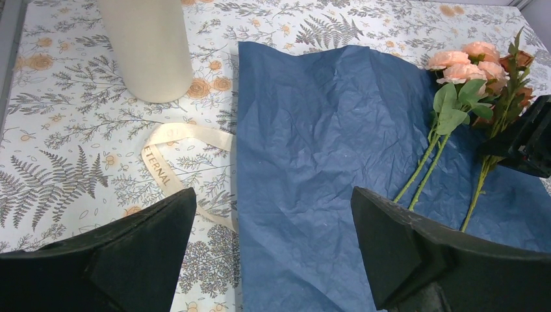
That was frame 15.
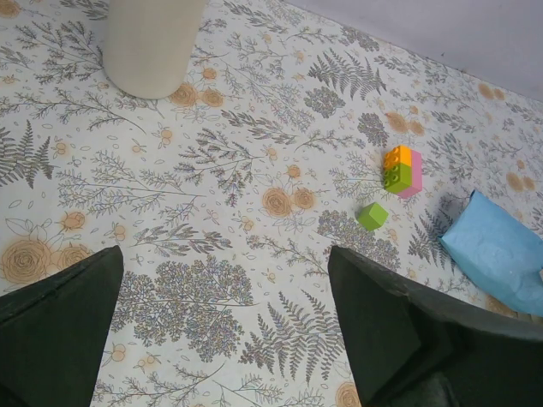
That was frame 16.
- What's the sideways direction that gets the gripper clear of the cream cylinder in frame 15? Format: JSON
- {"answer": "right"}
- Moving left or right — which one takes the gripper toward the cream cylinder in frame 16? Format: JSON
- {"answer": "left"}
